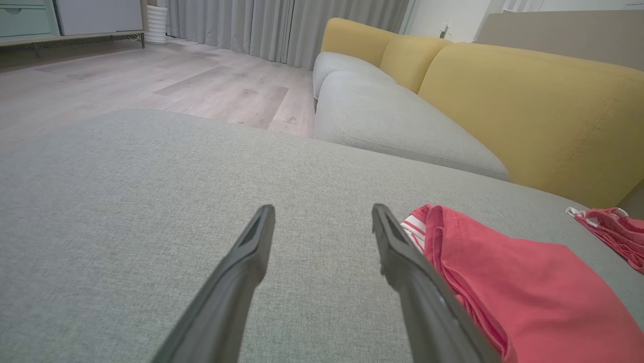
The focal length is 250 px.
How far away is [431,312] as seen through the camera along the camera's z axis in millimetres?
62

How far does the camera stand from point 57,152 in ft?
0.88

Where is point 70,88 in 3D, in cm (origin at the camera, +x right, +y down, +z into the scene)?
(-134.0, -55.2, 123.5)

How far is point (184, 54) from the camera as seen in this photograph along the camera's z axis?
244.2 centimetres

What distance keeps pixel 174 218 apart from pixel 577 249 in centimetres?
50.1

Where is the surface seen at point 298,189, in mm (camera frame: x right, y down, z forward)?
(-28, -3, 288)

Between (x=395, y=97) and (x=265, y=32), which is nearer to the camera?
(x=395, y=97)

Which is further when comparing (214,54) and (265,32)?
(265,32)

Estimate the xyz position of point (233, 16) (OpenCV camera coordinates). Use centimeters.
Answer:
(-112.3, -223.9, 305.9)

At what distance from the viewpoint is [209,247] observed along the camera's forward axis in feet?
0.66

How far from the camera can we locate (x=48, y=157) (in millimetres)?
257

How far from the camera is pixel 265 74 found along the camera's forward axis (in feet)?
8.29

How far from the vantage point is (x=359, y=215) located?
0.897 ft

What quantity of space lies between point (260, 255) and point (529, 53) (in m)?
1.20

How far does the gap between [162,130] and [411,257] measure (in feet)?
1.29

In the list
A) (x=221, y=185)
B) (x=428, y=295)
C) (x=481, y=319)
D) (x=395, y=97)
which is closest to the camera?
(x=428, y=295)

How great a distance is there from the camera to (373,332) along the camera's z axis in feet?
0.58

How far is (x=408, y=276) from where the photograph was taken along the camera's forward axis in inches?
2.93

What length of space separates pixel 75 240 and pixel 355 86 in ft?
3.44

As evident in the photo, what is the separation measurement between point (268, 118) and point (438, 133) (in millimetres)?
1070

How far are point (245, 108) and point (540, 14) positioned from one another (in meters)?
1.64

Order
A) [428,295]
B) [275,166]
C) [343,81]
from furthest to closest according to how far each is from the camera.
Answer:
[343,81] → [275,166] → [428,295]

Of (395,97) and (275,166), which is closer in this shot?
(275,166)
